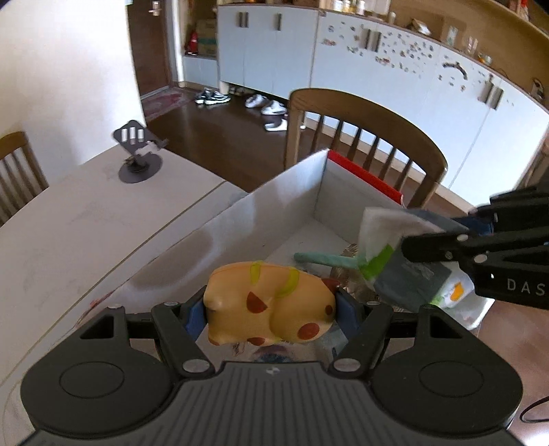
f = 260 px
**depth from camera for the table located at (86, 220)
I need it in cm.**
32.0

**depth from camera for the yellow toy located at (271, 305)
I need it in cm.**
12.0

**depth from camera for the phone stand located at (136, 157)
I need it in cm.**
34.3

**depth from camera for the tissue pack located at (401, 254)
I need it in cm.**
14.9

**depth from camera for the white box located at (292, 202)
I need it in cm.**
27.1

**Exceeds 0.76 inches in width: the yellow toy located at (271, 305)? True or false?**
true

